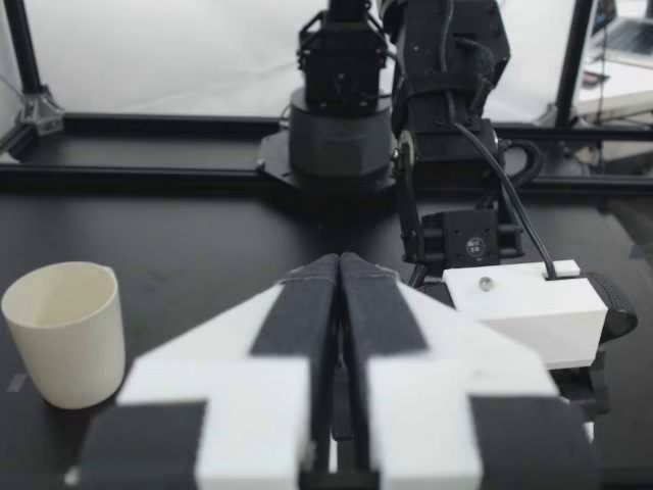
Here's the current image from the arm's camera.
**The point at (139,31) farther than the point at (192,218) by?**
23.7 cm

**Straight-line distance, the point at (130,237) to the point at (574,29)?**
62.9 cm

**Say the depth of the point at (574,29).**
86.9 cm

